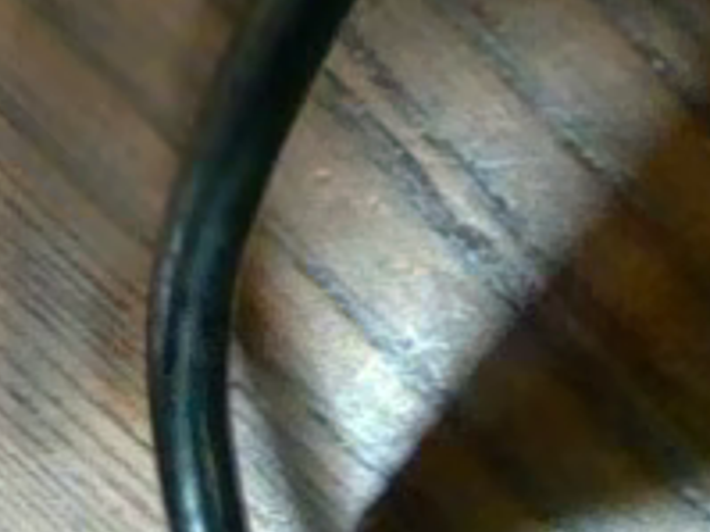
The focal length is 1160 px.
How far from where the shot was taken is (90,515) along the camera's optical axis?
0.10 meters

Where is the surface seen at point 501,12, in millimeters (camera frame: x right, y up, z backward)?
(8, 15, -67)

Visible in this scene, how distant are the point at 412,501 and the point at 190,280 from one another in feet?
0.09

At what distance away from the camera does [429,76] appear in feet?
0.23

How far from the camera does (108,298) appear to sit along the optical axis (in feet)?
0.29

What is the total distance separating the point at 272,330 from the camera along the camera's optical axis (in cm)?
8.5

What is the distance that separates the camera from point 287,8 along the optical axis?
0.217ft

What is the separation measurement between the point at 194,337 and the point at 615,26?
3.4 centimetres

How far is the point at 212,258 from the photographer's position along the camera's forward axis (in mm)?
76

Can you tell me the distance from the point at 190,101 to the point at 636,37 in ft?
0.09

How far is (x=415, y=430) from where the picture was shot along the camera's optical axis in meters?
0.09

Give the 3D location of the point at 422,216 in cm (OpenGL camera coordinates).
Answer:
(0.4, 0.3, -7.7)

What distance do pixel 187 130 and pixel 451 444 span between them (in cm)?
3.0

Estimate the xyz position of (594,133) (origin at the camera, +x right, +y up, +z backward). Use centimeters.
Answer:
(1.4, 0.8, -7.0)

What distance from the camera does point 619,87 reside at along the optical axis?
0.07 metres

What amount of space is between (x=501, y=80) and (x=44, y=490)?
2.31 inches

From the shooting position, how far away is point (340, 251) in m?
0.08
